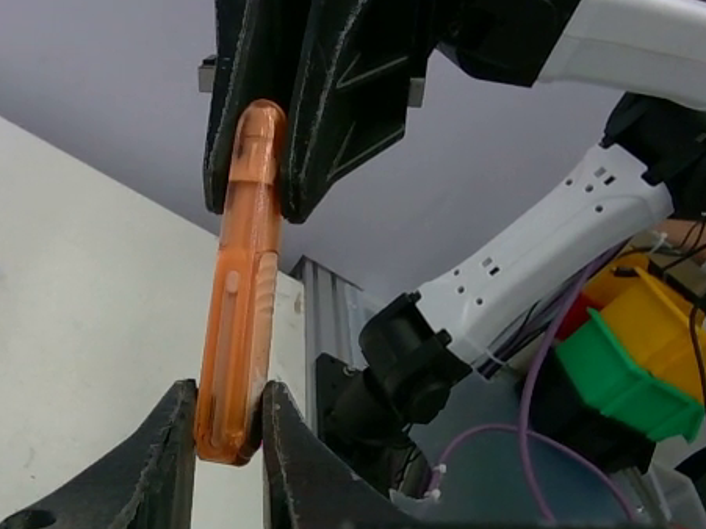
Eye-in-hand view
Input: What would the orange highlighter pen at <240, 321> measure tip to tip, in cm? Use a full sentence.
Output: Physically, the orange highlighter pen at <240, 321> is about 8.2 cm in length.
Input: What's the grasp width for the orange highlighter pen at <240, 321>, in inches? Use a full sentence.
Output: A gripper closing on the orange highlighter pen at <240, 321> needs an opening of about 0.5 in.
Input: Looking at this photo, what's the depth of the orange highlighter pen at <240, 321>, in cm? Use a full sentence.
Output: The orange highlighter pen at <240, 321> appears at a camera distance of 13.3 cm.
